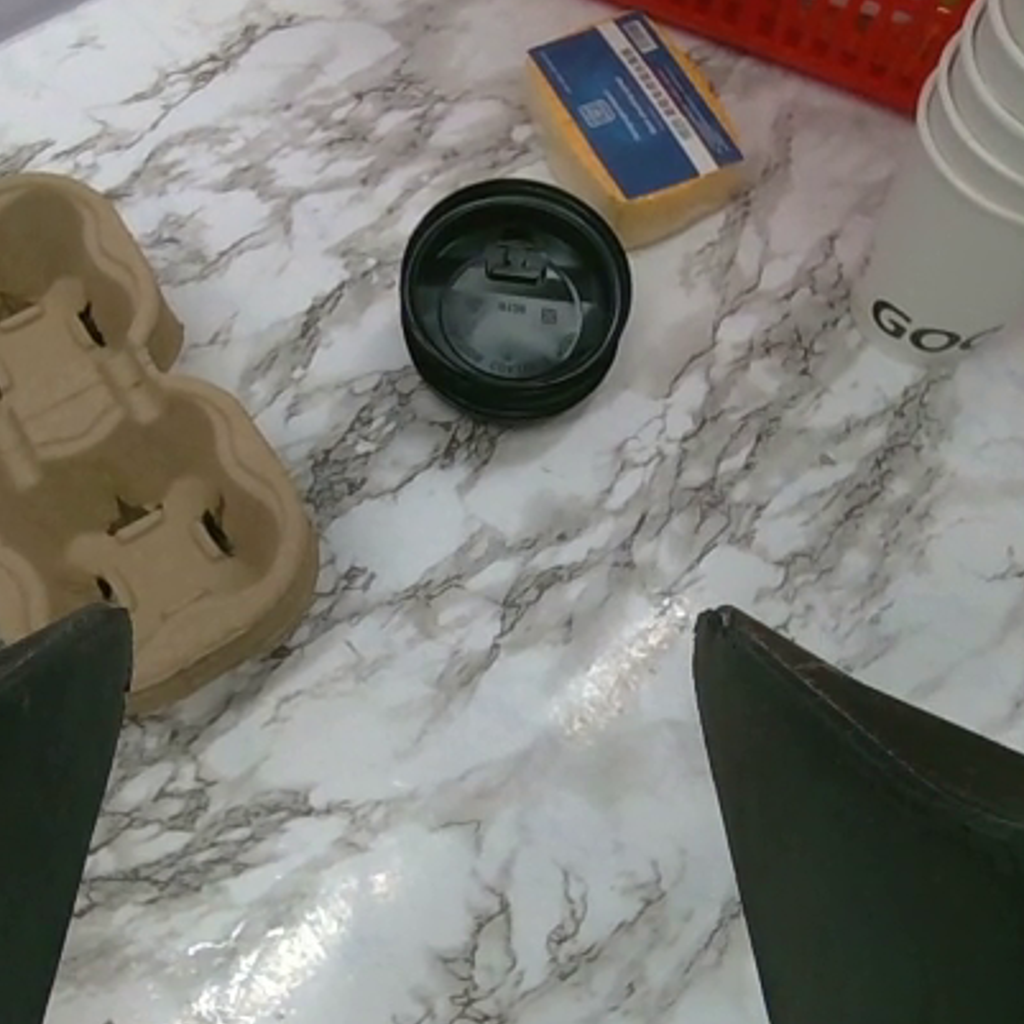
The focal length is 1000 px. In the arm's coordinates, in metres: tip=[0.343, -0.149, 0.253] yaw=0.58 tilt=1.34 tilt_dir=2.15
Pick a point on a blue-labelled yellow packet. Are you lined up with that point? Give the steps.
Blue-labelled yellow packet: pixel (637, 126)
Spot straight below the gripper: (445, 851)
Error right in the image ≈ 0.088 m
Error up in the image ≈ 0.306 m
Image right, in the arm's axes = (cos(yaw), sin(yaw)) = (cos(0.58), sin(0.58)) = (0.836, 0.548)
Image up, in the arm's axes = (-sin(yaw), cos(yaw)) = (-0.548, 0.836)
Move = error right × image right + error up × image up = 0.088 × (0.836, 0.548) + 0.306 × (-0.548, 0.836) = (-0.094, 0.304) m
Target = tip + move = (0.343, -0.149) + (-0.094, 0.304) = (0.249, 0.155) m
Distance to move = √((-0.094)² + 0.304²) = 0.318 m
Lined up (within 0.02 m)? 0.318 ≥ 0.02, so no
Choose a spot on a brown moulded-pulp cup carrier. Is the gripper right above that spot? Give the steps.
Brown moulded-pulp cup carrier: pixel (75, 432)
Spot straight below the gripper: (445, 851)
Error right in the image ≈ -0.129 m
Error up in the image ≈ 0.132 m
Image right, in the arm's axes = (cos(yaw), sin(yaw)) = (cos(0.58), sin(0.58)) = (0.836, 0.548)
Image up, in the arm's axes = (-sin(yaw), cos(yaw)) = (-0.548, 0.836)
Move = error right × image right + error up × image up = -0.129 × (0.836, 0.548) + 0.132 × (-0.548, 0.836) = (-0.180, 0.040) m
Target = tip + move = (0.343, -0.149) + (-0.180, 0.040) = (0.163, -0.109) m
Distance to move = √((-0.180)² + 0.040²) = 0.184 m
Lined up (within 0.02 m)? 0.184 ≥ 0.02, so no
